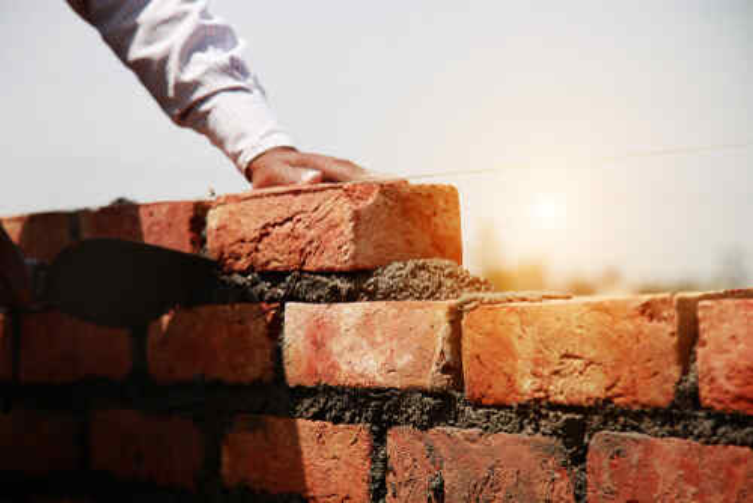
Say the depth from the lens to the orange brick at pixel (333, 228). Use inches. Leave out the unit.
36.3

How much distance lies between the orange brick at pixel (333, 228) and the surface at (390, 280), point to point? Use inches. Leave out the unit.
2.4

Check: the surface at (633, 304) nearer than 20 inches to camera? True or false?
False.

